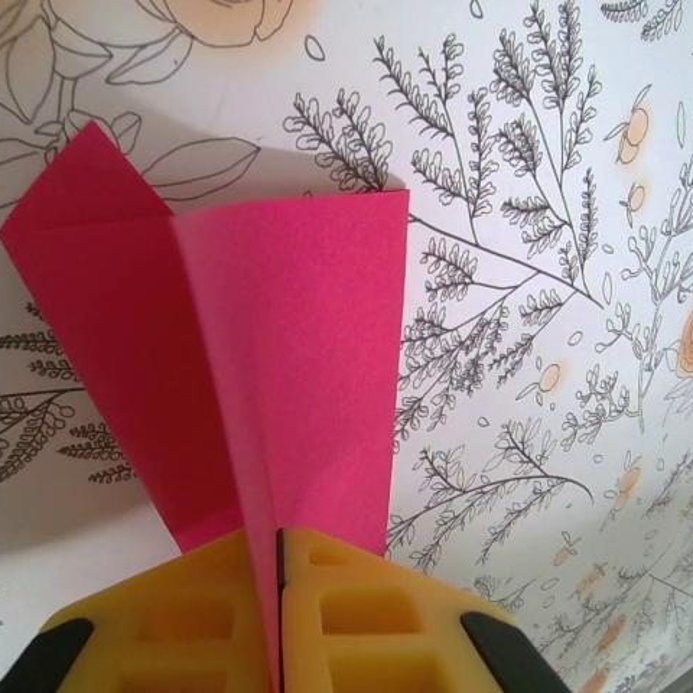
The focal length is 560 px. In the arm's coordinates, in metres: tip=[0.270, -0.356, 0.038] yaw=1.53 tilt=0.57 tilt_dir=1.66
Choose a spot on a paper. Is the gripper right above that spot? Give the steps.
Paper: at (282, 288)
Going straight down, the gripper lands at: (230, 503)
Error right in the image: about 0.013 m
Error up in the image: about 0.040 m
Image right, in the arm's axes = (cos(yaw), sin(yaw)) = (cos(1.53), sin(1.53)) = (0.041, 0.999)
Image up, in the arm's axes = (-sin(yaw), cos(yaw)) = (-0.999, 0.041)
Move = error right * image right + error up * image up = 0.013 * (0.041, 0.999) + 0.040 * (-0.999, 0.041) = (-0.039, 0.015) m
Target = tip + move = (0.270, -0.356) + (-0.039, 0.015) = (0.231, -0.341) m
Distance to move = sqrt((-0.039)^2 + 0.015^2) = 0.042 m
Lined up (within 0.02 m)? 0.042 >= 0.02, so no
